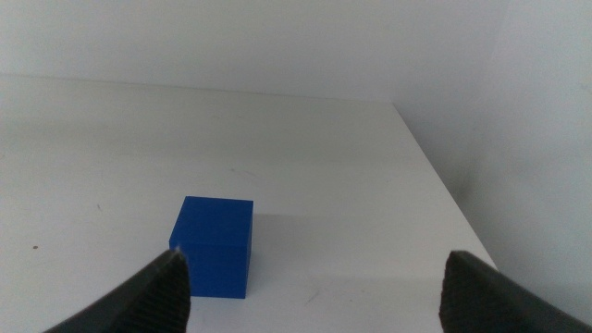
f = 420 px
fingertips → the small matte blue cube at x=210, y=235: 167 mm.
